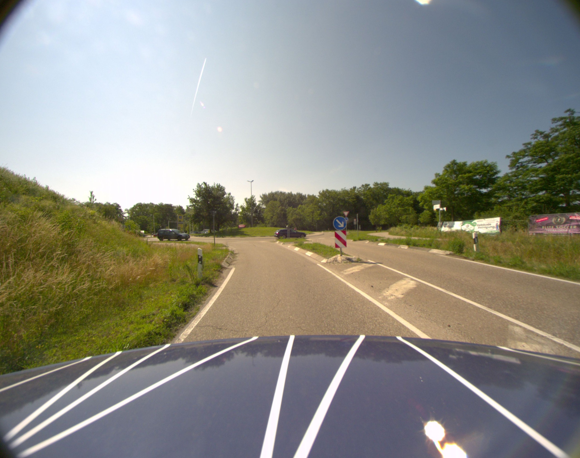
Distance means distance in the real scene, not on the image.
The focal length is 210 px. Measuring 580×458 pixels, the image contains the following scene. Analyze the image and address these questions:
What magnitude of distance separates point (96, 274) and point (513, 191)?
54691 millimetres

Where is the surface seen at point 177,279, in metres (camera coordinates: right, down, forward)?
(-4.04, 1.83, 7.50)

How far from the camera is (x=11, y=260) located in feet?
15.4

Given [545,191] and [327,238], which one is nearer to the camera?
[327,238]

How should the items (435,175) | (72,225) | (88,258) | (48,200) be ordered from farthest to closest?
(435,175), (48,200), (72,225), (88,258)

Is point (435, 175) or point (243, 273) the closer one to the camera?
point (243, 273)

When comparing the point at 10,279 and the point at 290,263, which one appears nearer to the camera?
the point at 10,279

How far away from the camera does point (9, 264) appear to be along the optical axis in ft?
16.4

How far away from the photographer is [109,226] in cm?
1356

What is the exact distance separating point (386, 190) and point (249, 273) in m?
78.8

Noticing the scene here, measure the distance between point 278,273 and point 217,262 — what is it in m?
2.97

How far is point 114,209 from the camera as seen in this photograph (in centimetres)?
3492

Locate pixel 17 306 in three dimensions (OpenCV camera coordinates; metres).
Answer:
(-4.74, 1.35, 3.64)

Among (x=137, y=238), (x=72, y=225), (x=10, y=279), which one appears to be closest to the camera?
(x=10, y=279)

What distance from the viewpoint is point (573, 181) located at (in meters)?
30.2

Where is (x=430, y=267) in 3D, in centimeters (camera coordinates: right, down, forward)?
(530, 144, 773)

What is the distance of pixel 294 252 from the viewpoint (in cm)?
1412

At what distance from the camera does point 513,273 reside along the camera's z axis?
6.22 metres

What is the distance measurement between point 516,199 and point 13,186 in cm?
5489

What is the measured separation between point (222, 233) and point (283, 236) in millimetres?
14072

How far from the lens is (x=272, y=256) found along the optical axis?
1269cm

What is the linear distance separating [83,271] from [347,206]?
229ft

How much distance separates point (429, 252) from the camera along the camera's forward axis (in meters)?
10.9
